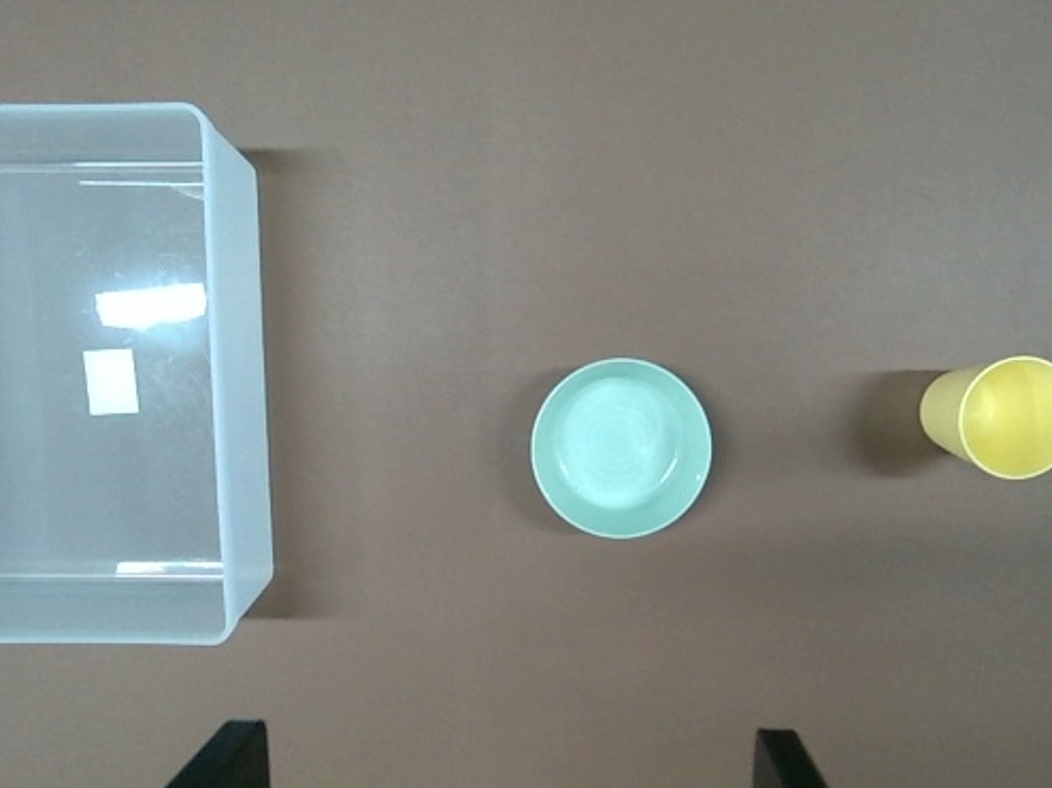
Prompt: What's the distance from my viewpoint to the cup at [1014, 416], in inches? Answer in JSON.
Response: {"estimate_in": 21.5}

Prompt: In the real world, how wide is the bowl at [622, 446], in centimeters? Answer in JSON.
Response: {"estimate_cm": 12.8}

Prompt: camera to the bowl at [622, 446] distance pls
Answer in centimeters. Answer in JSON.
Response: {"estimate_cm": 59.2}

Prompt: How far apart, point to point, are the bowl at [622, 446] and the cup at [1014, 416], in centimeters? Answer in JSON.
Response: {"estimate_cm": 26.3}

